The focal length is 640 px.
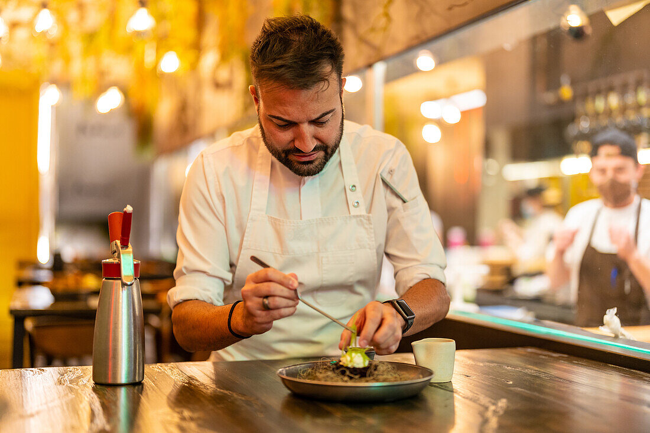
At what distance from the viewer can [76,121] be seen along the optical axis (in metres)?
8.96

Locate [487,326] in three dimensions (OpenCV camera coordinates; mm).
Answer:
(535, 365, 2119)

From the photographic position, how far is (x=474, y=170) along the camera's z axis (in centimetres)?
757

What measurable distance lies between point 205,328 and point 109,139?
323 inches

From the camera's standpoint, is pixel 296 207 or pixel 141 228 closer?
pixel 296 207

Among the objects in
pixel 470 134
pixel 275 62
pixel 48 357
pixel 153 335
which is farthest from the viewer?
pixel 470 134

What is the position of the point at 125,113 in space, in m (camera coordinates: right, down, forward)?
(-2.82, -1.46, 9.09)

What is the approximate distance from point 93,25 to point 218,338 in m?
6.24

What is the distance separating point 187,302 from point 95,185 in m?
7.97

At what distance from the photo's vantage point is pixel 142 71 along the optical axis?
7250 millimetres

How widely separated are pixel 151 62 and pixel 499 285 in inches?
167

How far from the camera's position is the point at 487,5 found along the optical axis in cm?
202

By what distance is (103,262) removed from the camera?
1282 mm

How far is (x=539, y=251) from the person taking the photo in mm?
6090

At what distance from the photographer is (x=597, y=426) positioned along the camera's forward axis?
3.31 ft

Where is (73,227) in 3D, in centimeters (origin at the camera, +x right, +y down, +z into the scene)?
(-346, 15, 883)

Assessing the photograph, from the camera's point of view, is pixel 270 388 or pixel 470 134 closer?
pixel 270 388

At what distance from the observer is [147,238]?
895 centimetres

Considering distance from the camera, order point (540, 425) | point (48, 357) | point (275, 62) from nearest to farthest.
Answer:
point (540, 425) → point (275, 62) → point (48, 357)

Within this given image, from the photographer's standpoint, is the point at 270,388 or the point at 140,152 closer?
the point at 270,388

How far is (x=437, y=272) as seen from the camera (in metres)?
1.76

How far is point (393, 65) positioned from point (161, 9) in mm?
3605

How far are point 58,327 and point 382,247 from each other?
2.46m
